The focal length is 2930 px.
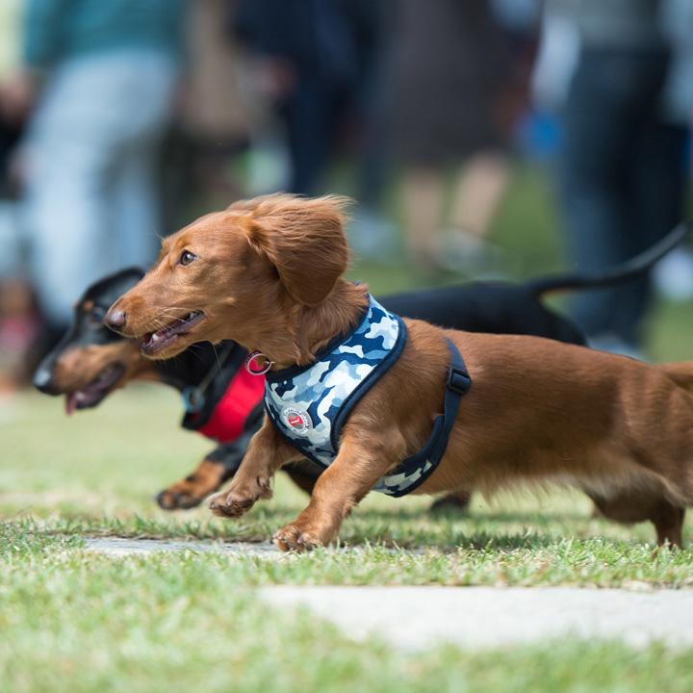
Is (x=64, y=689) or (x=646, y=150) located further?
(x=646, y=150)

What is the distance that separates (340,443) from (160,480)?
4510mm

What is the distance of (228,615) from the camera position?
5254 millimetres

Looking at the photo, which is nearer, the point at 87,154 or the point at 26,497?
the point at 26,497

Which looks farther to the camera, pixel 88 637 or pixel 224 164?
pixel 224 164

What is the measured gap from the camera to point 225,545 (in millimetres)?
7488

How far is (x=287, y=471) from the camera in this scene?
8.45 meters

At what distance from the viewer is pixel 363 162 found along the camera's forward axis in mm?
27734

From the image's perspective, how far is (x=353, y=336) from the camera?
6957 millimetres

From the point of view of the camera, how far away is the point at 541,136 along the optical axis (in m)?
33.5

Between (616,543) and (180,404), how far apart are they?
1063 centimetres

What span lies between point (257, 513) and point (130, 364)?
757mm

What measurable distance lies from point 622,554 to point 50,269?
1143cm

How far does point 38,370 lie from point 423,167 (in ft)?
42.9

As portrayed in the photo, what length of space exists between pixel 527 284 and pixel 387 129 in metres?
16.5

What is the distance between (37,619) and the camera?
5.31 m

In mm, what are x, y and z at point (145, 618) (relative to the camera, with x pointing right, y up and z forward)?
(-362, -490, 5285)

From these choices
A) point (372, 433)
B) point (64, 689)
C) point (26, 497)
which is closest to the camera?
point (64, 689)

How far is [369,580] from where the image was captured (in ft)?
19.4

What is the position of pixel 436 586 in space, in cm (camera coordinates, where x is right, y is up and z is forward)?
(18, -49, 598)

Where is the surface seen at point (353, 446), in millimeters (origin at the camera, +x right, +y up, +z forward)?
(17, -229, 6754)

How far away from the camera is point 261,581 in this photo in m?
5.80

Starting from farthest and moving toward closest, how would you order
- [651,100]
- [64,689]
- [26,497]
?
[651,100], [26,497], [64,689]
